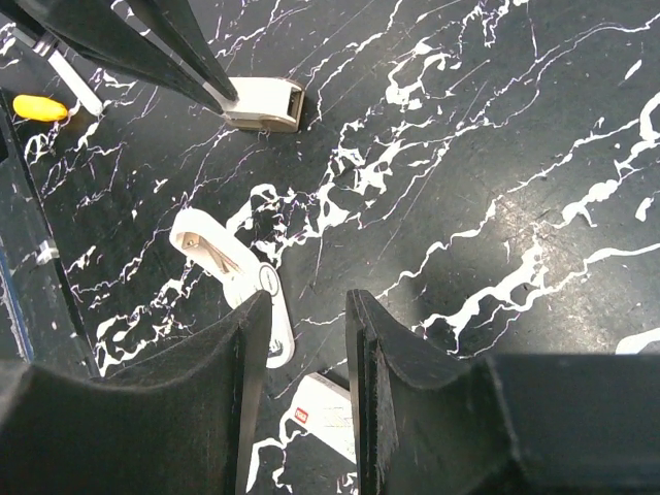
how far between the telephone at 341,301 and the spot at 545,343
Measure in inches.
Not in frame

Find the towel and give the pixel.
Towel not visible

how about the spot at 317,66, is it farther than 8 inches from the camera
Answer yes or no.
Yes

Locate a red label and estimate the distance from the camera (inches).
301,415, 9.3 inches

